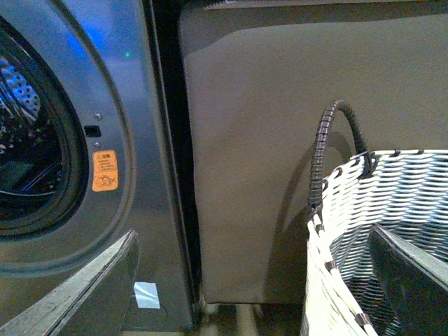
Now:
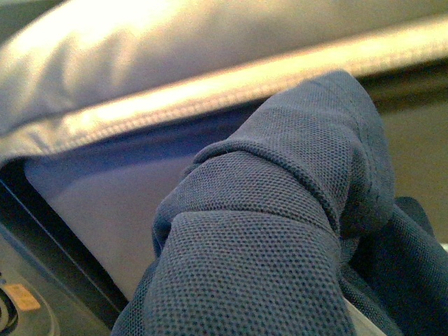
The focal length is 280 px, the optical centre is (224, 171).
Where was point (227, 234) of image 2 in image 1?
moved
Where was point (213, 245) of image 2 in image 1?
moved
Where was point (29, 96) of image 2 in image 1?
out of view
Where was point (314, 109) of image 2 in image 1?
out of view
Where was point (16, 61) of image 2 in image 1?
out of view
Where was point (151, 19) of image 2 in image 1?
out of view
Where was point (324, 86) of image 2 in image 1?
out of view
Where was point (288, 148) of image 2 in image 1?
out of view
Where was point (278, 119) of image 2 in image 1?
out of view
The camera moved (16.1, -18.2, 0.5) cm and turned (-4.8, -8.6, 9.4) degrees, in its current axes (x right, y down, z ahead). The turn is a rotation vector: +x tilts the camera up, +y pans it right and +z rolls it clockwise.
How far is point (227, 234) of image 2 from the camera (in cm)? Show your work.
In image 1: it moved, so can't triangulate
Depth by eye ~ 5.8 cm
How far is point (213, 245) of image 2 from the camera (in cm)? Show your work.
In image 1: it moved, so can't triangulate
Depth by eye ~ 5.7 cm
